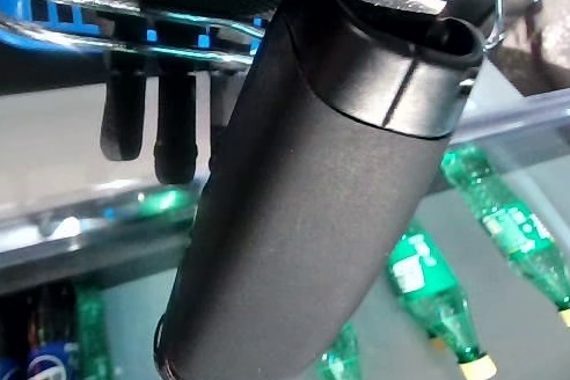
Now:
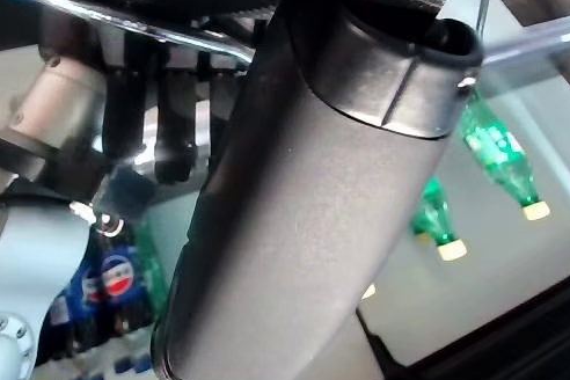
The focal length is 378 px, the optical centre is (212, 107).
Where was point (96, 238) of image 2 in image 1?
[27, 329]
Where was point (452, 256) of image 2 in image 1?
[478, 378]
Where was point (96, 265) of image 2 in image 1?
[23, 366]
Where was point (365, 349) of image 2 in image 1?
out of view
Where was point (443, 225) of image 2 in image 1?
[464, 336]
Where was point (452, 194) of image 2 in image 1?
[472, 288]
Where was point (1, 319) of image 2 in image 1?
out of view
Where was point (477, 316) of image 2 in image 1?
out of view
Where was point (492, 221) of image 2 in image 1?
[518, 326]
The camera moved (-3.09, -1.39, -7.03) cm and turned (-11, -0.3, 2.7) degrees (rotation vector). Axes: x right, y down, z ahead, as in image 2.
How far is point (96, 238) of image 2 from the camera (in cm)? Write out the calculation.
Same point in image 1: (27, 329)
Lens distortion: small
With the camera's turn undone = (27, 329) rotated by (11, 0.3, -2.7) degrees = (54, 247)
Disparity in x = 54 - 96 = -42 px
Pixels from centre = 54 - 212 = -158 px
Depth = (focal length × move right - pixels from centre × move ahead) / disparity = (378 × (-3.09) - (-158) × (-7.03)) / (-42) = (-1168.02 - 1110.74) / (-42) = -2278.76 / (-42) = 54.3 cm
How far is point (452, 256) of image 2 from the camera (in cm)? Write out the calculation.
Same point in image 1: (478, 378)
Lens distortion: small
With the camera's turn undone = (478, 378) rotated by (11, 0.3, -2.7) degrees = (463, 270)
Disparity in y = 270 - 256 = 14 px
Pixels from centre = 270 - 107 = 163 px
Depth = (focal length × move down - pixels from centre × move ahead) / disparity = (378 × (-1.39) - 163 × (-7.03)) / 14 = (-525.42 - (-1145.89)) / 14 = 620.47 / 14 = 44.3 cm
